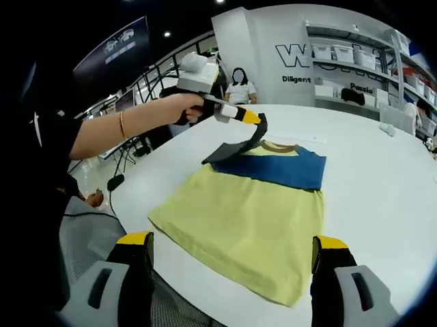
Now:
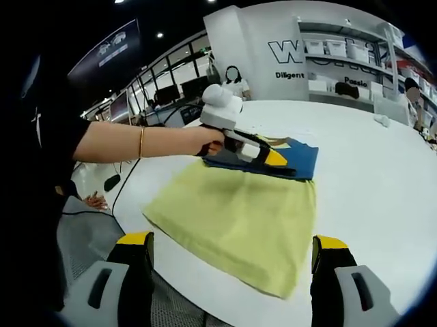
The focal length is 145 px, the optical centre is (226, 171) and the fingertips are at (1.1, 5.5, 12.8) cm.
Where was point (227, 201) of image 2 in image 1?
[234, 209]
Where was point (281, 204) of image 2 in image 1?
[290, 214]
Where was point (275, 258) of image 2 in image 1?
[283, 268]
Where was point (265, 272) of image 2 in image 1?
[272, 282]
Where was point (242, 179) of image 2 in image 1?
[250, 186]
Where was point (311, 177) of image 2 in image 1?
[319, 188]
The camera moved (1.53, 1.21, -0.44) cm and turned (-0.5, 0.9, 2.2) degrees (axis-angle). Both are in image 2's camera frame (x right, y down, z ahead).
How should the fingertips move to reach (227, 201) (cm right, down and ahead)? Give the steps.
Same point in image 1: (234, 209)
Lens distortion: small
With the camera's turn undone = (234, 209) rotated by (0.5, -0.9, -2.2) degrees = (233, 207)
Parallax in x = 233 - 227 = 6 px, too small to triangulate
Estimated depth: about 28.8 cm
Right of the camera: about 0.1 cm
Down from the camera: about 6.2 cm
Offset = (right, down, depth) - fingertips = (0.1, 6.2, 28.8) - (1.1, 5.5, 12.8) = (-1.0, 0.7, 16.0) cm
Between the fingers? no
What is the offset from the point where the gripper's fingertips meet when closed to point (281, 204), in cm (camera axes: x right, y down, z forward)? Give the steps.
Same point in image 1: (290, 214)
Lens distortion: small
With the camera's turn undone = (290, 214) rotated by (0.5, -0.9, -2.2) degrees = (289, 210)
Parallax in x = 289 - 281 = 8 px, too small to triangulate
Estimated depth: about 25.2 cm
Right of the camera: about 10.3 cm
Down from the camera: about 6.2 cm
Offset = (right, down, depth) - fingertips = (10.3, 6.2, 25.2) - (1.1, 5.5, 12.8) = (9.2, 0.7, 12.4) cm
Between the fingers? no
